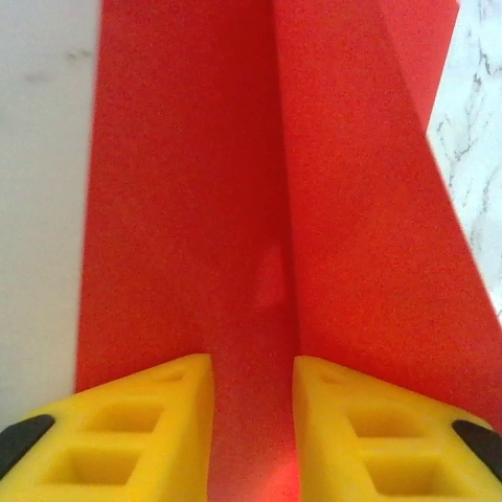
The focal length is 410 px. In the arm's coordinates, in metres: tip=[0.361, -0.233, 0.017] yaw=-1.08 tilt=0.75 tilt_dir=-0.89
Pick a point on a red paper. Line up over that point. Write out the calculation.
Red paper: at (189, 253)
Where the gripper would land: (244, 370)
Error right in the picture ≈ -0.013 m
Error up in the picture ≈ 0.034 m
Picture right, in the arm's axes = (cos(yaw), sin(yaw)) = (cos(-1.08), sin(-1.08)) = (0.471, -0.882)
Picture up, in the arm's axes = (-sin(yaw), cos(yaw)) = (0.882, 0.471)
Move = error right × picture right + error up × picture up = -0.013 × (0.471, -0.882) + 0.034 × (0.882, 0.471) = (0.024, 0.027) m
Goal = tip + move = (0.361, -0.233) + (0.024, 0.027) = (0.385, -0.206) m
Distance to move = √(0.024² + 0.027²) = 0.036 m
Lined up before the move (within 0.02 m)? 0.036 ≥ 0.02, so no
